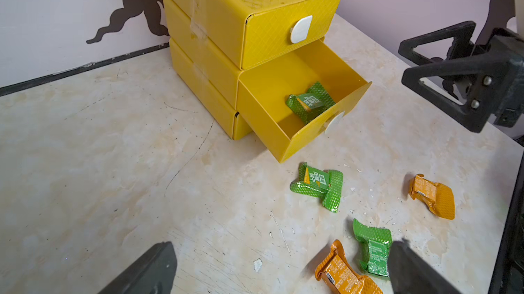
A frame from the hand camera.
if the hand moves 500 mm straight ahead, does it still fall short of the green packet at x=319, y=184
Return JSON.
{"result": false}
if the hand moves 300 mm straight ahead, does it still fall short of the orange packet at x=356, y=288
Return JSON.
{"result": false}
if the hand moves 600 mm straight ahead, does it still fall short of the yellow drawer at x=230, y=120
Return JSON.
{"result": false}
